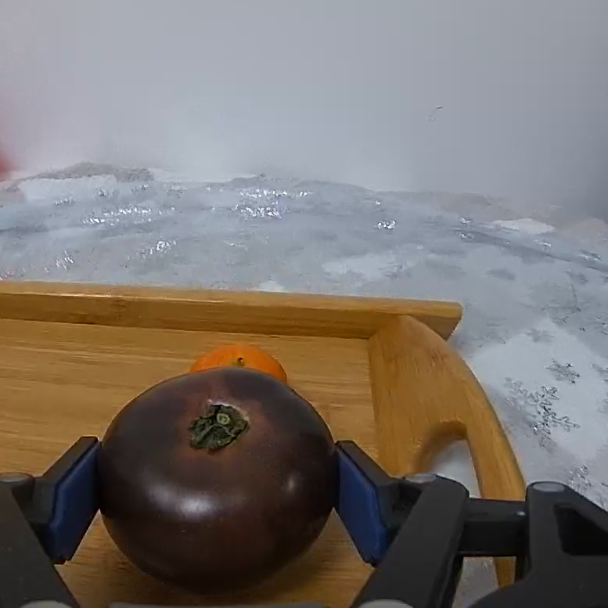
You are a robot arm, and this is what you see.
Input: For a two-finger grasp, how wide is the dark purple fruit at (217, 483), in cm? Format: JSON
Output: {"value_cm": 6}
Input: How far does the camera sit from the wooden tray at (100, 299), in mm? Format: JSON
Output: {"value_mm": 274}
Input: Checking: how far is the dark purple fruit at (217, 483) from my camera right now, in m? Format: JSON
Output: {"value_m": 0.12}
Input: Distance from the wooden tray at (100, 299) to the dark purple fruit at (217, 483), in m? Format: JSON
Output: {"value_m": 0.17}
